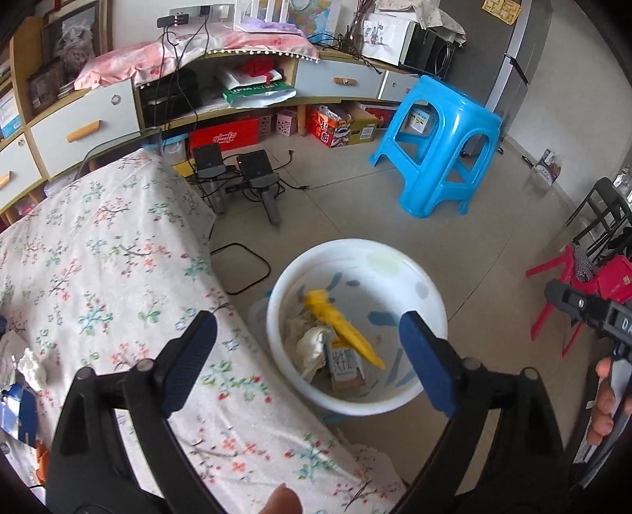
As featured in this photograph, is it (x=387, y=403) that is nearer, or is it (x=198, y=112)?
(x=387, y=403)

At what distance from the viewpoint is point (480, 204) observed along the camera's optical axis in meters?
0.976

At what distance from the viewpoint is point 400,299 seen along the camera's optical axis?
0.293 meters

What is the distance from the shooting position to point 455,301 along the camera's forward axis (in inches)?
24.23

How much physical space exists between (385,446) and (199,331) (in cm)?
52.1

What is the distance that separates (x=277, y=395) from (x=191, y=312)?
98mm

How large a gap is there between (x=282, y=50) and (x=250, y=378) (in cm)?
86.1

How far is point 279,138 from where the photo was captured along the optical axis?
0.979 metres

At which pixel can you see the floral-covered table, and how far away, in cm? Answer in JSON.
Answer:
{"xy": [119, 277], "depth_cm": 18.9}

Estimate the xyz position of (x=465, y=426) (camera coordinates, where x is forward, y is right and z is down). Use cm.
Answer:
(4.0, 4.1, 4.5)

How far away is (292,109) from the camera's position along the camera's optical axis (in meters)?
0.919

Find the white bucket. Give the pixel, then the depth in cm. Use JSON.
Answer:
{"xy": [431, 293], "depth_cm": 24.4}

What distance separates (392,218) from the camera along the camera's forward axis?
777 millimetres

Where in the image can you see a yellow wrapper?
(348, 328)

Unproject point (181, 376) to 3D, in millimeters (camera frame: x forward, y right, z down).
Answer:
(68, -44, 44)

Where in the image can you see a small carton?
(346, 366)

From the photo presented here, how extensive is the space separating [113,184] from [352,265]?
14.03 inches

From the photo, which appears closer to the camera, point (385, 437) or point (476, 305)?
point (385, 437)

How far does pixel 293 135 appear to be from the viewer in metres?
1.005

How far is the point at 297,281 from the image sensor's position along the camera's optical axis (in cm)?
26.2

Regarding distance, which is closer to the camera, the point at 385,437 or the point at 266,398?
the point at 266,398
